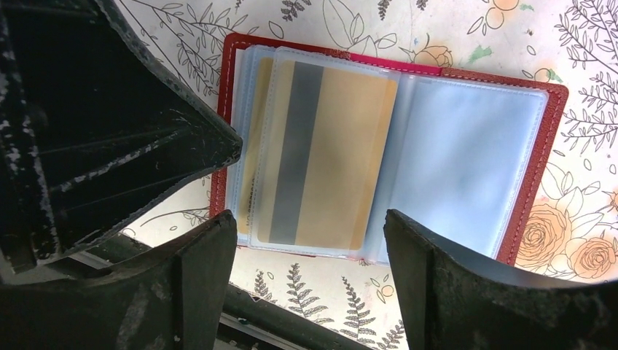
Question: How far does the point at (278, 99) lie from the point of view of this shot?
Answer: 142 mm.

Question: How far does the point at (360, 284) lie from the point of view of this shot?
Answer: 180 mm.

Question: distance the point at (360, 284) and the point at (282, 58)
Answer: 128 mm.

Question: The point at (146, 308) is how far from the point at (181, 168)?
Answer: 58 mm.

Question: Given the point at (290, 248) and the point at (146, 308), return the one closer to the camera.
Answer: The point at (146, 308).

